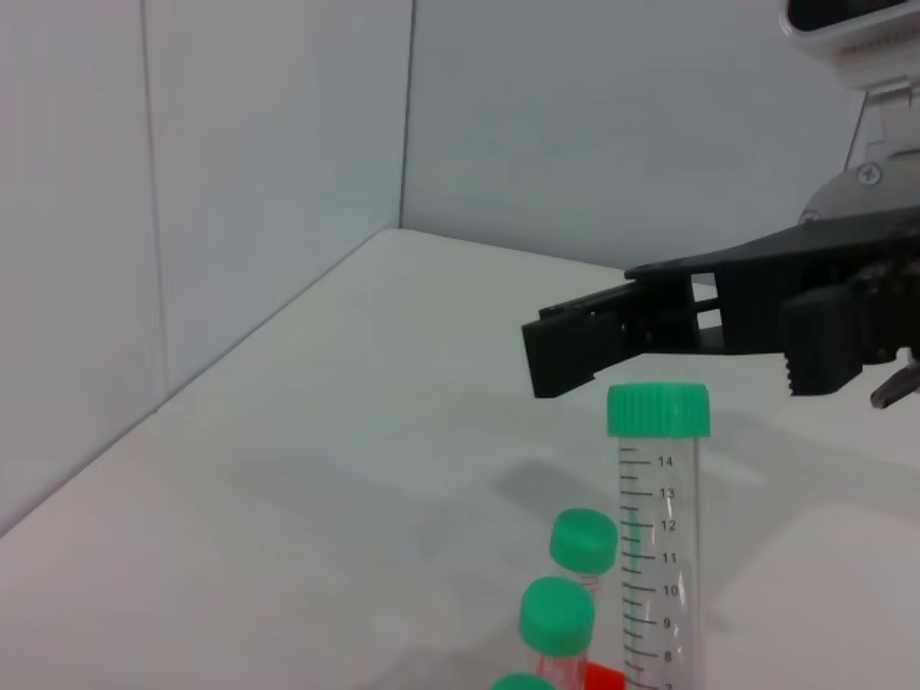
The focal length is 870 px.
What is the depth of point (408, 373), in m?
0.587
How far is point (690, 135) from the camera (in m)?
0.726
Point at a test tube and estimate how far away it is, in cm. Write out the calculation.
Location: (557, 607)
Edges: (519, 627), (590, 638)
Size in pixels = sqrt((590 - 519)**2 + (638 - 627)**2) = 72 px
True size ~ 1.9 cm
Depth = focal length * true size / size in pixels = 870 * 1.9 / 72 = 23.0 cm
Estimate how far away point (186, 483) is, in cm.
45.9
